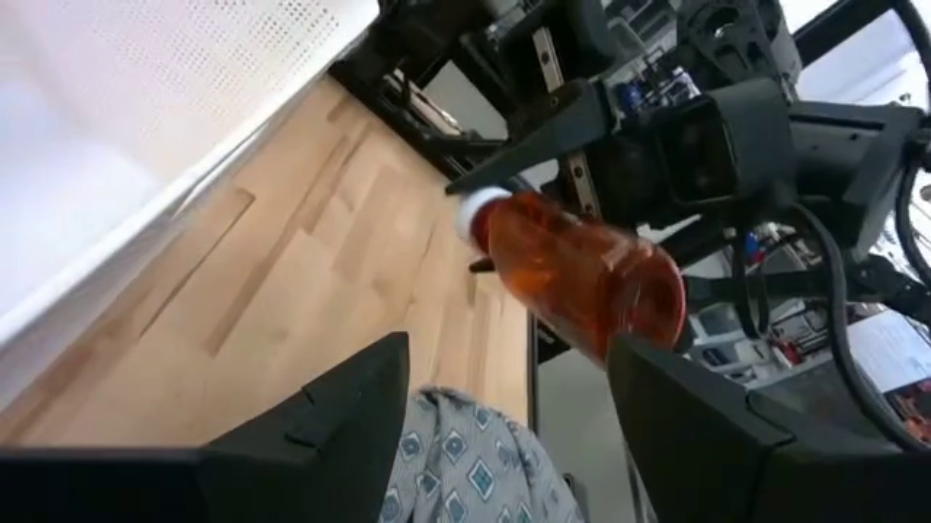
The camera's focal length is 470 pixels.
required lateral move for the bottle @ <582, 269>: Right
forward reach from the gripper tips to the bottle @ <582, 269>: 2.4 centimeters
